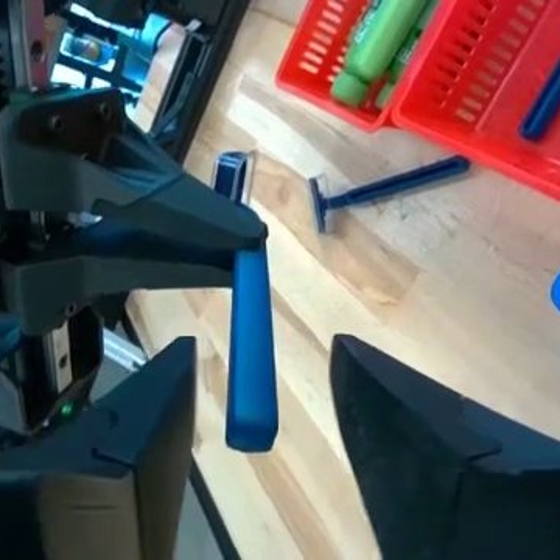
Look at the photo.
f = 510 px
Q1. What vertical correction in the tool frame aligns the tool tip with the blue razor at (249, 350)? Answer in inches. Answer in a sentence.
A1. Jog 0.1 in up.

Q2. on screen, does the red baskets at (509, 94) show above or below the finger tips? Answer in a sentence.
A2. The red baskets at (509, 94) appears above the finger tips in the shot.

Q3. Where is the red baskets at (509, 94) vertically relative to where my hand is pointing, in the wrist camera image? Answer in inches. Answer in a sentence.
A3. Offset is 2.1 in up.

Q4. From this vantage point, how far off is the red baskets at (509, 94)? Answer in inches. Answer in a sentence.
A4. I'd say 10.6 in.

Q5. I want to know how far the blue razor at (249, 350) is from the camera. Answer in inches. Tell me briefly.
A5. Depth: 4.3 in.

